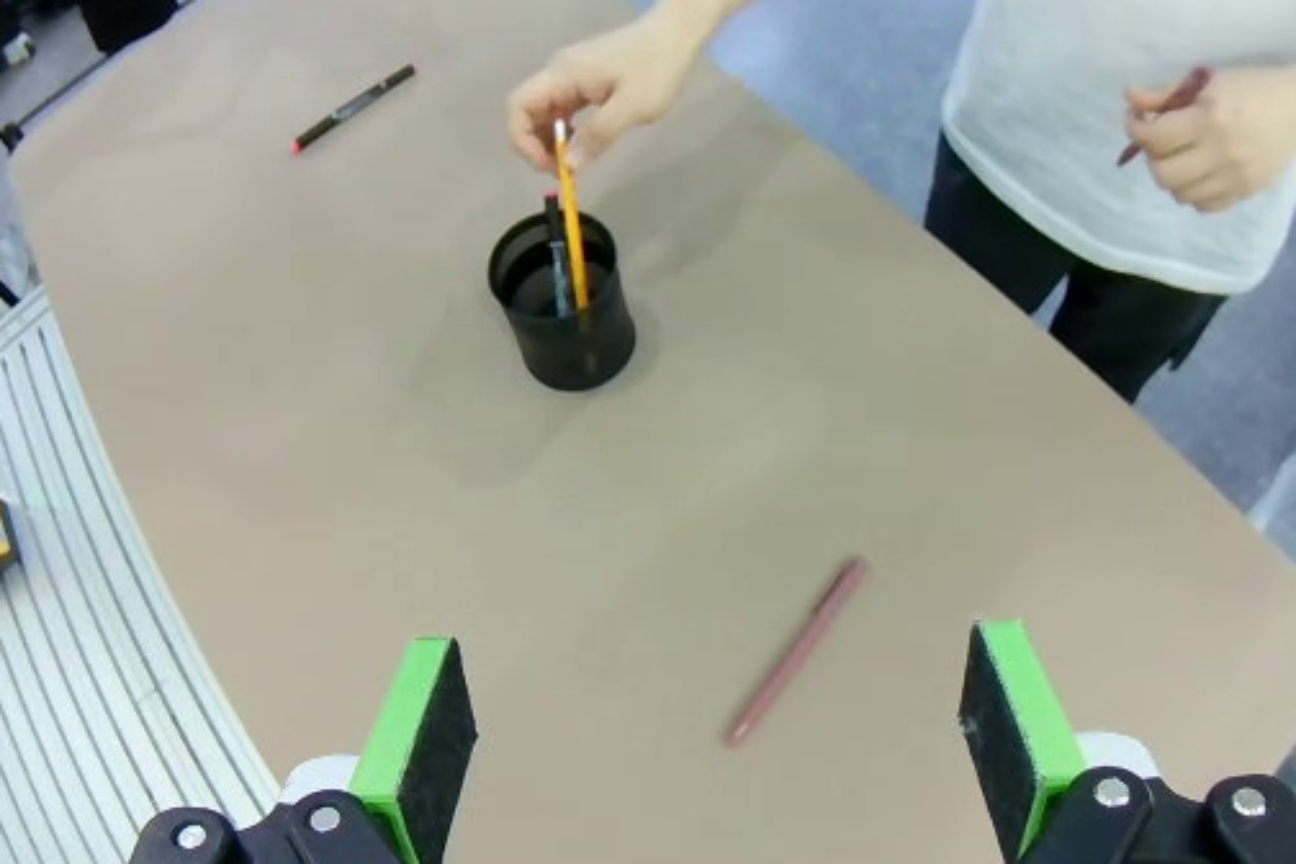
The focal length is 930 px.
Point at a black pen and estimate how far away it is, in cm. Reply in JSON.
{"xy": [369, 96], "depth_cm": 77.7}
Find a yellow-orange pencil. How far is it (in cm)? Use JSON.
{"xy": [567, 178], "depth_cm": 54.8}
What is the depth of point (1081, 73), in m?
0.637
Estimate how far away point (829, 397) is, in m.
0.625
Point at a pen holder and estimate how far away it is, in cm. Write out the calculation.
Position in the image: (579, 351)
Edge pixels: (540, 214), (581, 389)
Size in pixels = sqrt((581 - 540)**2 + (389 - 214)**2) = 180 px
True size ~ 12.0 cm
Depth = focal length * true size / size in pixels = 930 * 12.0 / 180 = 62.0 cm
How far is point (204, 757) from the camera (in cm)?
65.7
